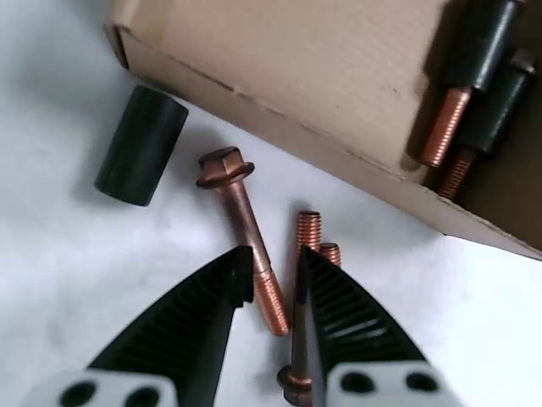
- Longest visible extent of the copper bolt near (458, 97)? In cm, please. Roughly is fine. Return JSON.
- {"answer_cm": 3}
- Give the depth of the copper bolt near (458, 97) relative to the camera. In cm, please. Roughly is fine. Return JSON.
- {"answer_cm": 15}
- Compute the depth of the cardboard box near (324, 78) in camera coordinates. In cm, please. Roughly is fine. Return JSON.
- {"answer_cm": 14}
